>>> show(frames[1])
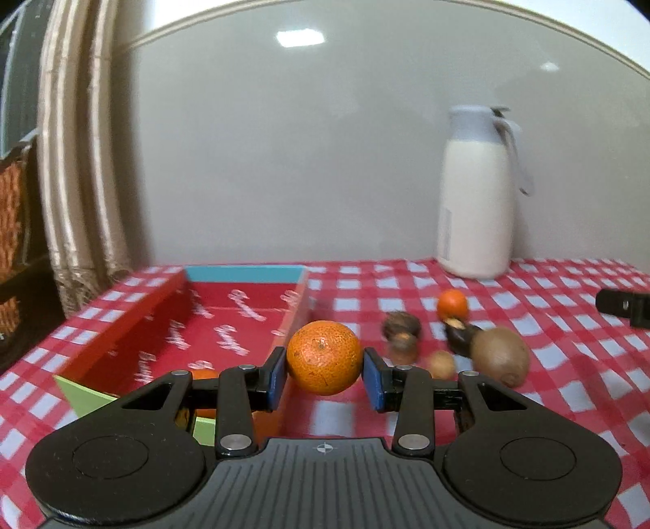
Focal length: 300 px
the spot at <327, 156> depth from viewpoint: 51.7 cm
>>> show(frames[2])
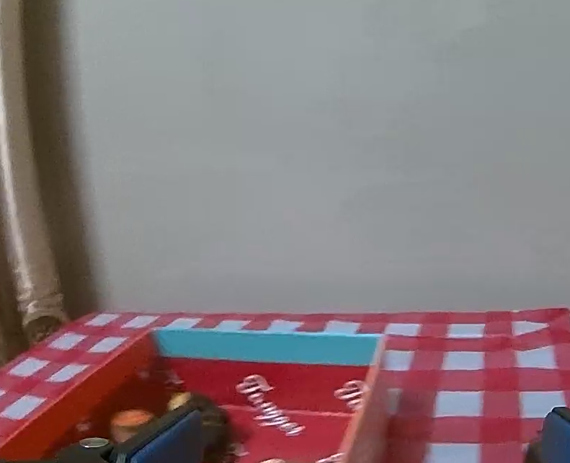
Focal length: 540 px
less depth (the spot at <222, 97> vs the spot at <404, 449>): The spot at <404, 449>
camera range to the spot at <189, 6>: 56.4 cm
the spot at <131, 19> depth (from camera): 59.2 cm
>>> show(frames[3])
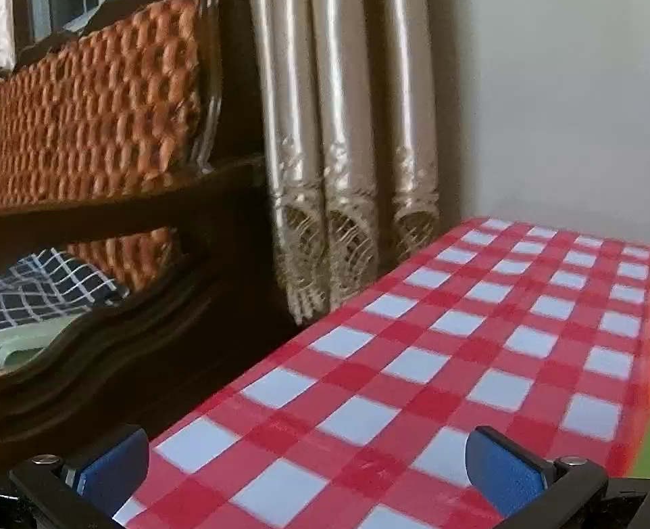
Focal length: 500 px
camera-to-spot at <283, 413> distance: 26.6 cm
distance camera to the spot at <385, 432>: 24.6 cm
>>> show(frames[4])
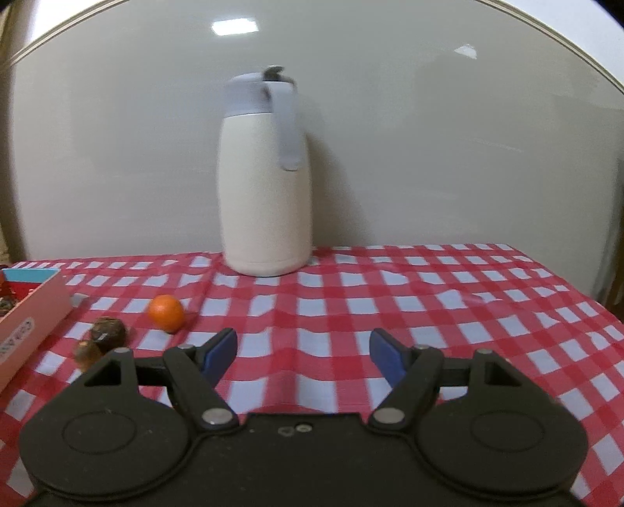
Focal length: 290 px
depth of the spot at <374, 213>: 49.3 cm
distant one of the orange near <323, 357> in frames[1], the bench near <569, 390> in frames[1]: The bench
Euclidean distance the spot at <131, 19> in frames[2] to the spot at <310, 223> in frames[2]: 32.6 cm
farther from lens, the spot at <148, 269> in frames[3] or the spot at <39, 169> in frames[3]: The spot at <39, 169> in frames[3]
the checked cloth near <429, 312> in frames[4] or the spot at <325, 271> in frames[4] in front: The checked cloth near <429, 312> in frames[4]
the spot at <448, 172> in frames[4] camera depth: 46.5 cm
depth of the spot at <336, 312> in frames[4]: 30.6 cm
